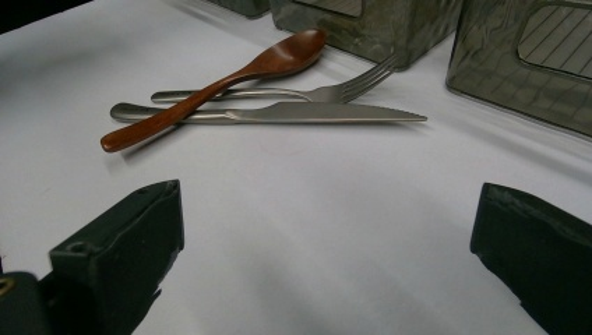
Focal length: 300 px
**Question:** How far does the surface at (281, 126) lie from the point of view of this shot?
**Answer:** Around 20 cm

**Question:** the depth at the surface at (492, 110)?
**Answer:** Around 18 cm

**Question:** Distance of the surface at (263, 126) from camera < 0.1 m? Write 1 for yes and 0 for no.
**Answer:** 0

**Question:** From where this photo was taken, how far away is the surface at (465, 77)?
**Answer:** Around 18 cm

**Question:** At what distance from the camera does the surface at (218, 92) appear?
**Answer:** Around 22 cm

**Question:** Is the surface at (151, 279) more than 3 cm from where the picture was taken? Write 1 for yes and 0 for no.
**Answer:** 1

